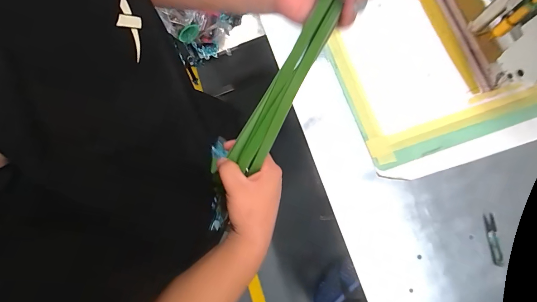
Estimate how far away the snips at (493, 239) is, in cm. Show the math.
Endpoints: (488, 213), (500, 266)
Actual span ≈ 11.3 cm
Span in the image = sqrt((500 - 488)^2 + (266 - 213)^2) = 54 px
Focal length ≈ 290 px
Distance from the camera = focal length * actual span / span in the image = 290 * 11.3 / 54 = 60.7 cm
